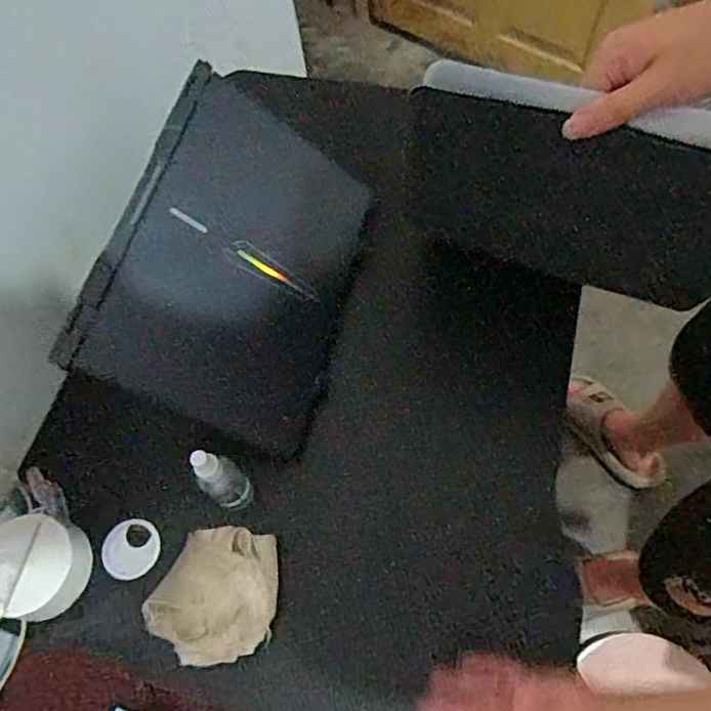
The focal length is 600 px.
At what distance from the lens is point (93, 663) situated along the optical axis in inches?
23.29

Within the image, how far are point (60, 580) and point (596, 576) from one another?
993mm

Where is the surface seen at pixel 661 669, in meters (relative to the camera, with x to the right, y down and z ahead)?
(0.542, 0.557, 1.067)

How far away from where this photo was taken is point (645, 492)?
122.3 centimetres

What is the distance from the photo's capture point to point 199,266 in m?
0.609

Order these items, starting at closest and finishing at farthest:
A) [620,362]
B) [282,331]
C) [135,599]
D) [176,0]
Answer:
[176,0], [135,599], [282,331], [620,362]

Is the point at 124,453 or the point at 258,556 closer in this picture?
the point at 258,556

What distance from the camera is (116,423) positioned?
606mm

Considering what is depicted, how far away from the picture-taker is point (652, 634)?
3.613 ft

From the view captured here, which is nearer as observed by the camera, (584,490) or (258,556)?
(258,556)

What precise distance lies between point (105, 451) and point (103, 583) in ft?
0.414

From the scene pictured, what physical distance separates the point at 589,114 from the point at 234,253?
35.4 cm

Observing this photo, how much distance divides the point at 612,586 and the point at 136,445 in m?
0.965

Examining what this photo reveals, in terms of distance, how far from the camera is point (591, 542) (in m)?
1.231

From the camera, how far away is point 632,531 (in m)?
1.209

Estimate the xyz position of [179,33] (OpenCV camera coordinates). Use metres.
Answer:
(-0.167, -0.307, 0.573)

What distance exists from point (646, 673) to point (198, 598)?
0.917m

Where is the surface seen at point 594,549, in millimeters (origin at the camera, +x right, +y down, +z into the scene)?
(488, 396, 1226)

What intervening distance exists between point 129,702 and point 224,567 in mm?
196

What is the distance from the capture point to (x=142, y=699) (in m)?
0.606

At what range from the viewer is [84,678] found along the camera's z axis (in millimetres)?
592

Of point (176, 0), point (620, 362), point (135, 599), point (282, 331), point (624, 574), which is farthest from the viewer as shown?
point (620, 362)
